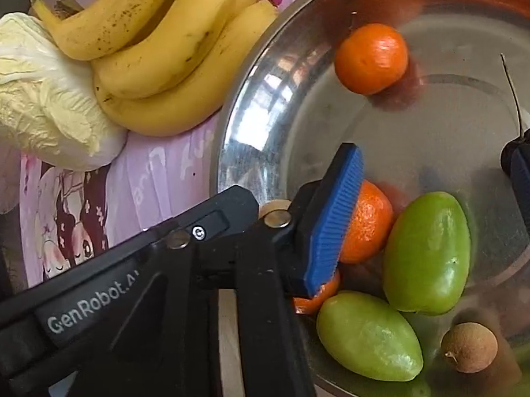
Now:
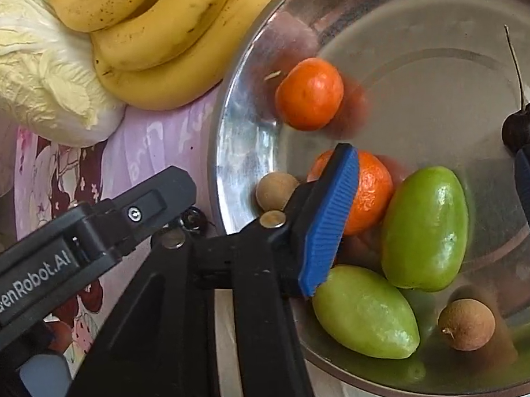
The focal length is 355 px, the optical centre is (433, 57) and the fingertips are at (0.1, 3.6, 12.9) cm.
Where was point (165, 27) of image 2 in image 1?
[162, 56]
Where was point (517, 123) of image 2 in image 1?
[516, 151]
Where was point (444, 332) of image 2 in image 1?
[447, 356]
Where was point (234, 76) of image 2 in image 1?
[233, 104]
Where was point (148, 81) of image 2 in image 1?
[148, 109]
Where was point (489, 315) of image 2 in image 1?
[492, 339]
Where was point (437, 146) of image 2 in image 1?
[437, 173]
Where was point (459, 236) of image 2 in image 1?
[461, 260]
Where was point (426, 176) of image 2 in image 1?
[428, 201]
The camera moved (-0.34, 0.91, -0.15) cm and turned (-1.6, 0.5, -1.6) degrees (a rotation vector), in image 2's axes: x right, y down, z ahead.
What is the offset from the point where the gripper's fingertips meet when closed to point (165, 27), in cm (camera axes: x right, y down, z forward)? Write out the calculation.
Match in image 1: (162, 56)
Lens distortion: too large to triangulate
Depth ≈ 18.5 cm
Right of the camera ≈ -17.7 cm
Down from the camera ≈ -2.0 cm
From the fingertips = (right, down, depth) - fingertips = (-17.7, -2.0, 18.5) - (0.1, 3.6, 12.9) = (-17.8, -5.6, 5.6) cm
Between the fingers? no
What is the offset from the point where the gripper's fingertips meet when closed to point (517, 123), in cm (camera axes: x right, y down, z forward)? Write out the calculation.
Match in image 1: (516, 151)
Lens distortion: too large to triangulate
Depth ≈ 15.8 cm
Right of the camera ≈ 3.9 cm
Down from the camera ≈ 3.0 cm
From the fingertips = (right, down, depth) - fingertips = (3.9, 3.0, 15.8) - (0.1, 3.6, 12.9) = (3.8, -0.6, 2.9) cm
Between the fingers? no
